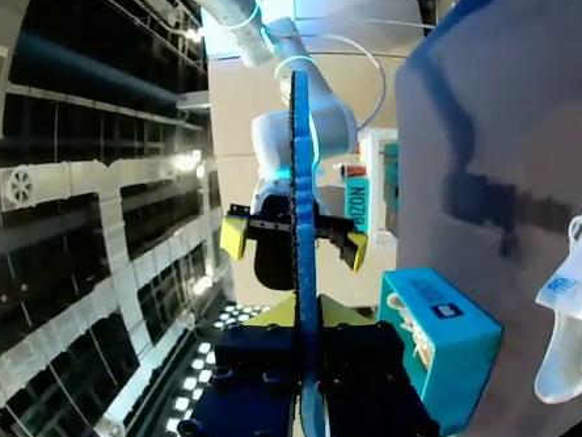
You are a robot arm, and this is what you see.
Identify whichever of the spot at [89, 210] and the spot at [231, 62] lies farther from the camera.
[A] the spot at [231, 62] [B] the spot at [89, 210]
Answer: B
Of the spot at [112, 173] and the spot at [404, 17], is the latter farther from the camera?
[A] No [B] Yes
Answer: A
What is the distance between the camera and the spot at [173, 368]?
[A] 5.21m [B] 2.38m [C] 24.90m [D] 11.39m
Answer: A
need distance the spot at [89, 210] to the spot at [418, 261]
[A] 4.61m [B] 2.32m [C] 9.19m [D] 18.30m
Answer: A
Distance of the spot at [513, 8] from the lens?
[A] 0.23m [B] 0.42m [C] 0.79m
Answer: A
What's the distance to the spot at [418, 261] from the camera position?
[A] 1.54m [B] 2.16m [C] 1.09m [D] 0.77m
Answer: D
